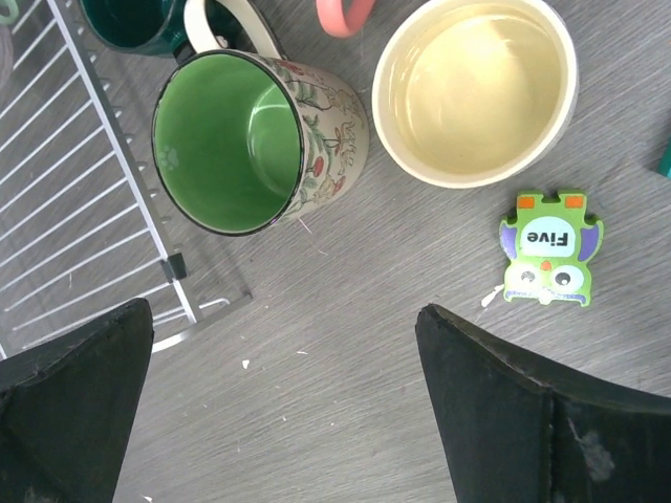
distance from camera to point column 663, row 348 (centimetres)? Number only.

29.4

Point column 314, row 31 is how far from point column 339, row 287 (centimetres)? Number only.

19.1

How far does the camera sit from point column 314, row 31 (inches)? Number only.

12.7

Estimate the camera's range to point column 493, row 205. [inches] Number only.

12.1

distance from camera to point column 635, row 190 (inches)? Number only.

10.9

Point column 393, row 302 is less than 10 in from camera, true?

No.

